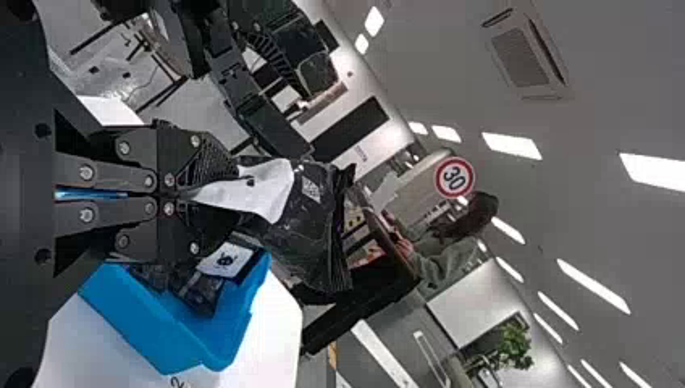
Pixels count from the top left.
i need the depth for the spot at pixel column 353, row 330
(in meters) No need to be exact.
3.58 m
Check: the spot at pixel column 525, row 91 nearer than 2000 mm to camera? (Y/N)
N
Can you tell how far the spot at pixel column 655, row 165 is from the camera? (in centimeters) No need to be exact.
237 cm
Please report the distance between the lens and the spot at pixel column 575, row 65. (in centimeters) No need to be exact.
251 cm
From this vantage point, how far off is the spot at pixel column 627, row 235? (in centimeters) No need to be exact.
331 cm
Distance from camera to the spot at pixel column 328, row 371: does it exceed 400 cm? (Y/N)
N
